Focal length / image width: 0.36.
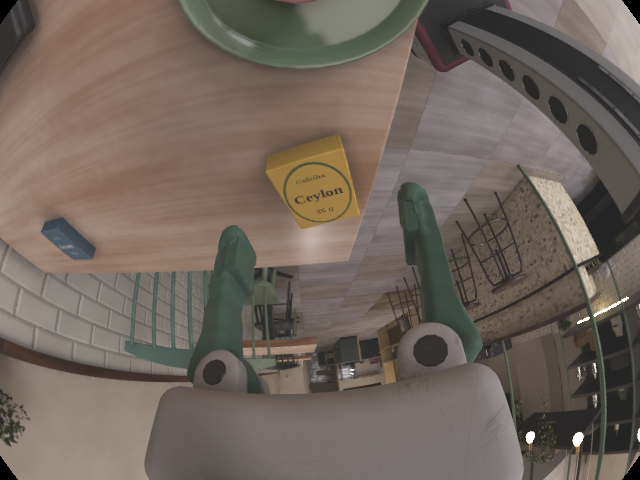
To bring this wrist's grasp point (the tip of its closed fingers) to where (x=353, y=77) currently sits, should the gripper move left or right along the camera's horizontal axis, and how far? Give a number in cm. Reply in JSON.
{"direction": "right", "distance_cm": 2.1}

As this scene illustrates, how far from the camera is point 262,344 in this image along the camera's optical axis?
140.8cm

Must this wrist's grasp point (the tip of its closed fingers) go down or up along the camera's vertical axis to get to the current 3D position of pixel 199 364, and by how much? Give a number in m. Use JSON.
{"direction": "down", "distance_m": 0.051}

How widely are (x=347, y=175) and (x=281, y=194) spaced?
0.055 m

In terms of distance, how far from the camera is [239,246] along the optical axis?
123 mm

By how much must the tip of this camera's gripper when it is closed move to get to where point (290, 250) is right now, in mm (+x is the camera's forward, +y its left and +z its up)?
(171, 40, -23)

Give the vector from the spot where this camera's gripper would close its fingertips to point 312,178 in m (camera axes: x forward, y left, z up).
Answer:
(0.038, 0.006, 0.038)

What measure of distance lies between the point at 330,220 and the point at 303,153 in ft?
0.264

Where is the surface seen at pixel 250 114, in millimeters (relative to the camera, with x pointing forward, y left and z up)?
(139, 48, 86)

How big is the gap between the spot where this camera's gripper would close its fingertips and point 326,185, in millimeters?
58

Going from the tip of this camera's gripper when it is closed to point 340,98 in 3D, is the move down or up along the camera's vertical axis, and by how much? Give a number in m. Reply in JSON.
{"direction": "up", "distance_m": 0.086}

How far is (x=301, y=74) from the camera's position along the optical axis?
119mm

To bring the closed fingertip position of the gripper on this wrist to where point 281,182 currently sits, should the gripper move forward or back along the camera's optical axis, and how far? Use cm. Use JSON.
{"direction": "forward", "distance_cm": 3.8}

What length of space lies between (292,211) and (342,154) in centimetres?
7.3

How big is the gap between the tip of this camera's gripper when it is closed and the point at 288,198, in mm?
66

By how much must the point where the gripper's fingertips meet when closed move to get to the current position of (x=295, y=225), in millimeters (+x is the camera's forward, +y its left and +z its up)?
(124, 28, 7)

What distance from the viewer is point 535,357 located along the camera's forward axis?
234.0cm

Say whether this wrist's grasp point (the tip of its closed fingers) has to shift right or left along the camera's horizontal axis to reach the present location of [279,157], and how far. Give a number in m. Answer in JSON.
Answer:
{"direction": "left", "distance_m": 0.031}

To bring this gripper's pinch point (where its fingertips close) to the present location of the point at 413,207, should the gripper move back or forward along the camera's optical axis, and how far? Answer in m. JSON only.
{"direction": "back", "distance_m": 0.031}

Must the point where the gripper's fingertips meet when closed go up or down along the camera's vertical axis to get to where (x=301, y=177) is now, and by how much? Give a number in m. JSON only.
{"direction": "up", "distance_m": 0.038}
